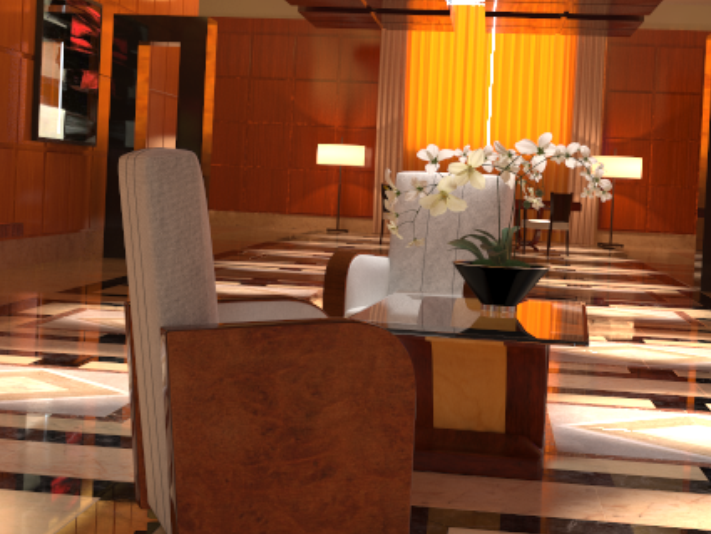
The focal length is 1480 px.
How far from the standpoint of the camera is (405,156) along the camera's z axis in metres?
26.2

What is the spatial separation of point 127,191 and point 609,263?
16.2m

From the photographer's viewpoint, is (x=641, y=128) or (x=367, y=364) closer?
(x=367, y=364)

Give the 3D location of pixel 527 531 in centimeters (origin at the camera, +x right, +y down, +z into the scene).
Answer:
(46, 70, 402)

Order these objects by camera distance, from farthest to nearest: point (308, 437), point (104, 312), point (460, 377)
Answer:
point (104, 312) → point (460, 377) → point (308, 437)

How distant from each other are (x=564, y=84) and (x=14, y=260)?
48.8ft

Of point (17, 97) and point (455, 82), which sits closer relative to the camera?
point (17, 97)

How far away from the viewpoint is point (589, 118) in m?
25.8

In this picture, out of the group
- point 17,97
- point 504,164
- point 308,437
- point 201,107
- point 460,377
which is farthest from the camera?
point 201,107

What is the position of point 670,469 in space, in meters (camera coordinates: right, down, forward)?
(1.04, 0.67, 5.05)

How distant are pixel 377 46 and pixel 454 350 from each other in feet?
72.0

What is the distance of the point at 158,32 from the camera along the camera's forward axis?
14867 mm

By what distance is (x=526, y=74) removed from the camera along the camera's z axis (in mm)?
25886

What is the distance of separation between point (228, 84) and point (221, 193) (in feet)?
6.44

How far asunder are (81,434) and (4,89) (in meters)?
7.71

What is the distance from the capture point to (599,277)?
16.2 metres

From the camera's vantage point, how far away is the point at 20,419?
5.27 m

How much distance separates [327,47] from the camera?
2630 cm

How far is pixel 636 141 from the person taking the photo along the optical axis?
84.9ft

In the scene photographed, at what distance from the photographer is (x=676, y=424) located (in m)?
6.05

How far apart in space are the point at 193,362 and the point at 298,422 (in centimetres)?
27

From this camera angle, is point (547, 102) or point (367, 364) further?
point (547, 102)

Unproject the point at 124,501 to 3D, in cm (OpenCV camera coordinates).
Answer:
(-64, 64, 407)
